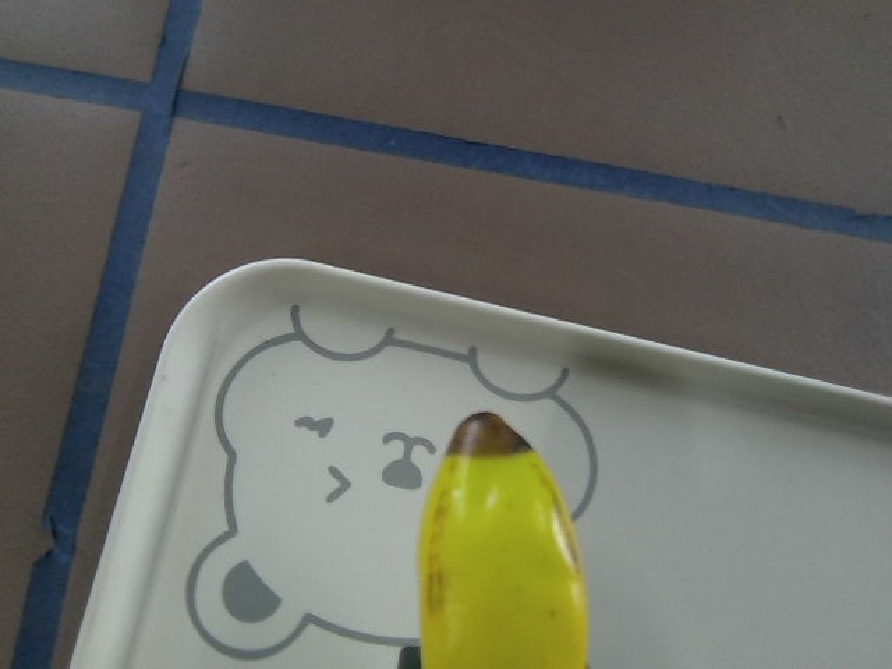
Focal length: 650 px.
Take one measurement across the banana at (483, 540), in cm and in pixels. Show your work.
True size ≈ 3.4 cm
Opposite edges: (420, 540), (576, 540)
Size in the image = 576 - 420 = 156 px
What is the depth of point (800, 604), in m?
0.191
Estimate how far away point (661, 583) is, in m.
0.189
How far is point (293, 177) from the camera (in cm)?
20.3
